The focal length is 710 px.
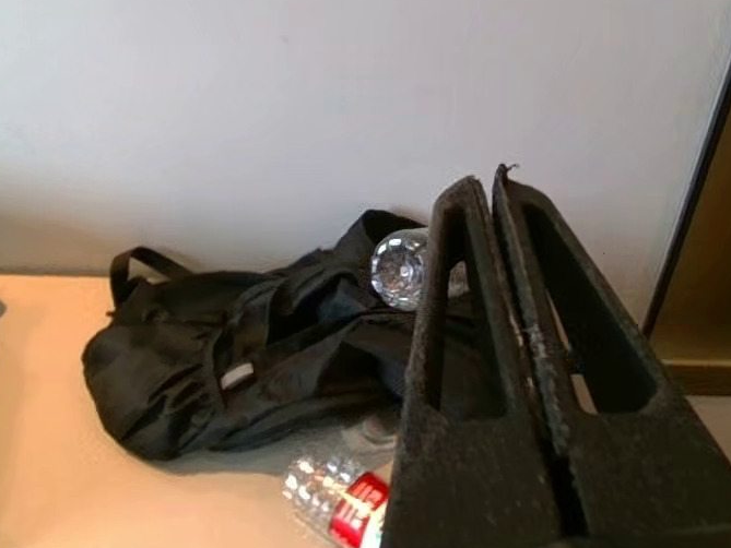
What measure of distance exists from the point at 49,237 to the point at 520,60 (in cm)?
58.8

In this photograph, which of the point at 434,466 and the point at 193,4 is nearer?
the point at 434,466

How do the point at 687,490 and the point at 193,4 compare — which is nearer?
the point at 687,490

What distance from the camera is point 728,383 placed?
3.169 feet

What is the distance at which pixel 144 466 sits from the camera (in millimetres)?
711

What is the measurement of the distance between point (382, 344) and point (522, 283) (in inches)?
20.23

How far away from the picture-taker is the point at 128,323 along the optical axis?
0.719m

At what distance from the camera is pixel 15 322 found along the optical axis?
2.789 ft

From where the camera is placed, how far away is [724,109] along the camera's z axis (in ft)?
1.964

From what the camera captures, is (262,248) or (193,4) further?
(262,248)

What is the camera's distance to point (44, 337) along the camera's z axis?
2.721ft

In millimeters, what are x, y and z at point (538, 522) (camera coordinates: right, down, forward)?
(17, 25, 71)

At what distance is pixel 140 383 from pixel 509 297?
619mm

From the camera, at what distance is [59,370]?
31.36 inches

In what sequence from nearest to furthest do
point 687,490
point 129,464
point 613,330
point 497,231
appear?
1. point 687,490
2. point 613,330
3. point 497,231
4. point 129,464

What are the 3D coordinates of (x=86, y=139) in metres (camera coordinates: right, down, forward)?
(-0.282, -0.138, 0.723)

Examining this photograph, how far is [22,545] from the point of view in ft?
2.214

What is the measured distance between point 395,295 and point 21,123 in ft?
1.386

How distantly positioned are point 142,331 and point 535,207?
645mm

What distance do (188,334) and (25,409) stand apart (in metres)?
0.210

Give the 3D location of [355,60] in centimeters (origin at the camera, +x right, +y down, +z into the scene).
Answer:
(-0.8, -18.9, 61.4)

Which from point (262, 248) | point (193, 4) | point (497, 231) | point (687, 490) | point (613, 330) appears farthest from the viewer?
point (262, 248)

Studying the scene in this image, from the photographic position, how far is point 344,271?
0.674 meters
